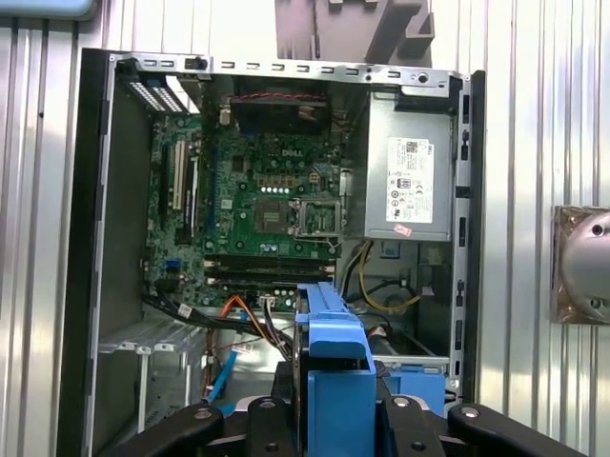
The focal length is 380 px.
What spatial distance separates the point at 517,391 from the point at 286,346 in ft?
1.09

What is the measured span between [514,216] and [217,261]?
40.1 cm

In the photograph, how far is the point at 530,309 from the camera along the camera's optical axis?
0.51 m

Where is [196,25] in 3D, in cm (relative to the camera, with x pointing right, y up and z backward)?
(-14.5, 28.5, -51.1)

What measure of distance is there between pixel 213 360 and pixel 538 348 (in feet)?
1.41

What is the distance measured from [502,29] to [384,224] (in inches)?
15.16

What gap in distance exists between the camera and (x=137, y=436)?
9.4cm

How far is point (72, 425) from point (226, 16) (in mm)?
508

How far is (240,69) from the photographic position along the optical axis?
1.086 feet

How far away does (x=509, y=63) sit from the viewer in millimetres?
519

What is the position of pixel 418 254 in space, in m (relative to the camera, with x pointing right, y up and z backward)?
(0.151, -0.027, -0.495)

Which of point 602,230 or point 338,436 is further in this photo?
point 602,230

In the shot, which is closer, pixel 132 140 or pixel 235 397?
pixel 132 140

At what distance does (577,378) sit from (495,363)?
0.377 ft

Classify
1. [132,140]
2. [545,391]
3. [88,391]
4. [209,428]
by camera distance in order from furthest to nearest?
[545,391]
[132,140]
[88,391]
[209,428]

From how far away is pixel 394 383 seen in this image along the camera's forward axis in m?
0.33

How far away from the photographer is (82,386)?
1.049ft

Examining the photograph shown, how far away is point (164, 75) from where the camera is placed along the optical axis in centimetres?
34.2

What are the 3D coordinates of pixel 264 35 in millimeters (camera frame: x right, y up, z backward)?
(-53, 271, -512)

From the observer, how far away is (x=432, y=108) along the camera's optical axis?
0.35 m

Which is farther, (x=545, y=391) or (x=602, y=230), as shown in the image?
(x=545, y=391)

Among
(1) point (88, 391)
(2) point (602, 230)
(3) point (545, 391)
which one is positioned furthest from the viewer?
(3) point (545, 391)

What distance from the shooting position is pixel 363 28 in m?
0.51
